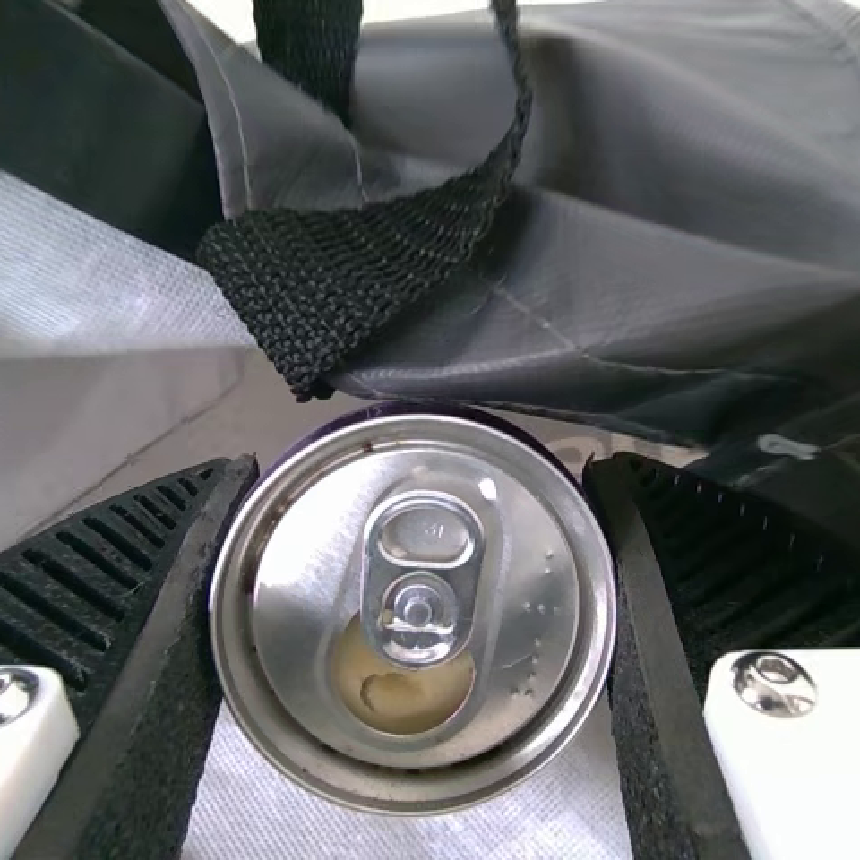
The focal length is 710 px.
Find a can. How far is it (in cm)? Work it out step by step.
Position in the image: (412, 601)
Edges: (412, 407), (412, 814)
Span in pixels = 814 − 407 = 407 px
Real span ≈ 5.2 cm
Depth = focal length × real span / span in pixels = 710 × 5.2 / 407 = 9.1 cm
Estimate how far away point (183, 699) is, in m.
0.08
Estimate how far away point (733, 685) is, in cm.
6.4
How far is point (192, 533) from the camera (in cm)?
9.4
